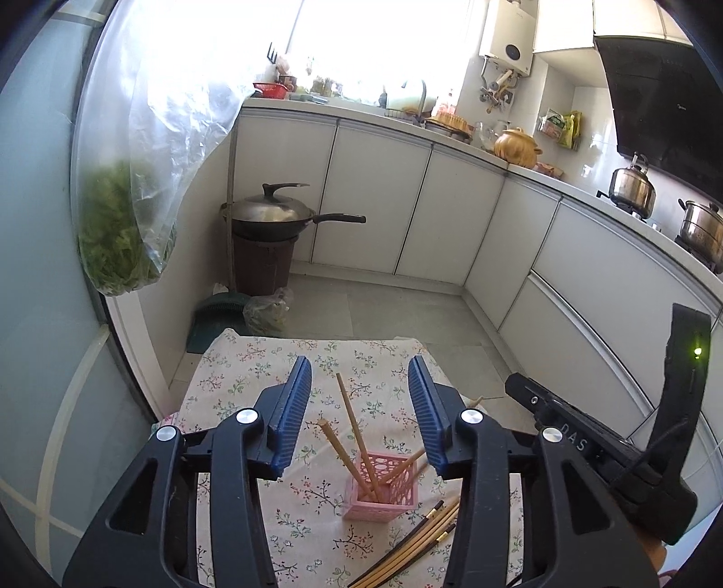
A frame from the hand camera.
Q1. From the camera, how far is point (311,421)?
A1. around 16.6 inches

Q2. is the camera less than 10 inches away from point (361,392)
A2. no

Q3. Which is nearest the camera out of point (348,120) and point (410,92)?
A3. point (348,120)

